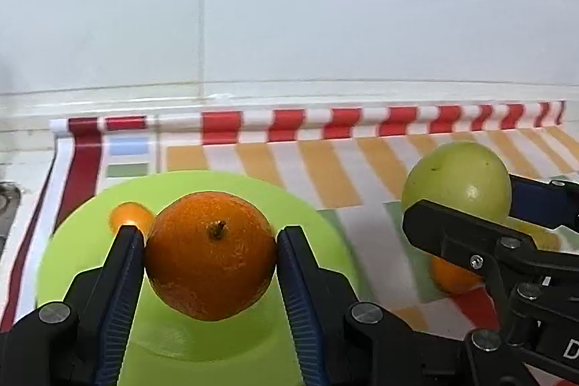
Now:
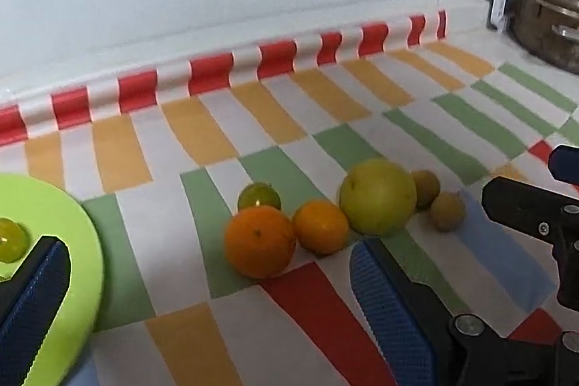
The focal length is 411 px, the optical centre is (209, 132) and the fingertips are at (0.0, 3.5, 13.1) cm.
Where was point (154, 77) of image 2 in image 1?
[359, 114]
